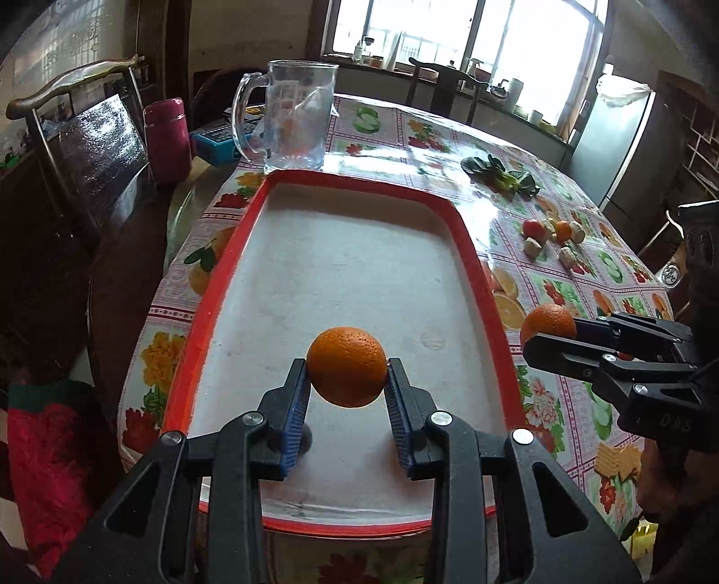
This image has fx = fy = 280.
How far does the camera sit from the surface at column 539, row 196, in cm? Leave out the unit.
44.8
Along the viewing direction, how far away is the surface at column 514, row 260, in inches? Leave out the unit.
11.6
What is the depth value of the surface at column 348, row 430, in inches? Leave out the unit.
5.9
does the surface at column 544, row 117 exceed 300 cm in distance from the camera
no
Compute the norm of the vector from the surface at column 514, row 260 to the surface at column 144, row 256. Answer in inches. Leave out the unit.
17.1
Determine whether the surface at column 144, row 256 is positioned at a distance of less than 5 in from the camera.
no
